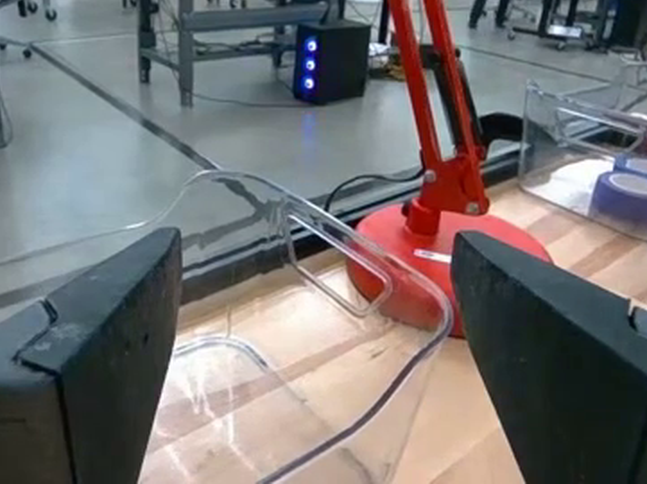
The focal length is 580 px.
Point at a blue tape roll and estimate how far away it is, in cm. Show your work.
Location: (633, 198)
Edges: (626, 222), (639, 175)
Apparent size = sqrt((639 - 626)^2 + (222 - 175)^2) = 49 px
Actual size ≈ 4.4 cm
Depth = focal length * actual size / apparent size = 580 * 4.4 / 49 = 52.1 cm
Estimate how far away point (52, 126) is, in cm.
319.8
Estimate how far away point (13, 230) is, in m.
2.193
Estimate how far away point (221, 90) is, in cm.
383.3
